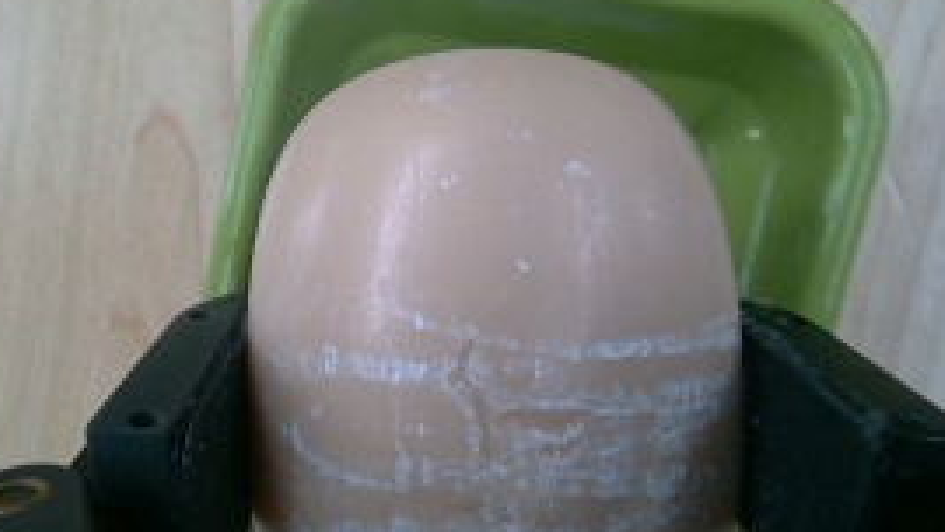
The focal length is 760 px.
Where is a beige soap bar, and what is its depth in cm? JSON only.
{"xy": [495, 316], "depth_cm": 6.7}
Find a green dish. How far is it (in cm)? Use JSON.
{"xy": [736, 40], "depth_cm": 10.8}
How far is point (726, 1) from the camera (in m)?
0.103
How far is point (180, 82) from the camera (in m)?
0.152
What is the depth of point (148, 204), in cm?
15.6
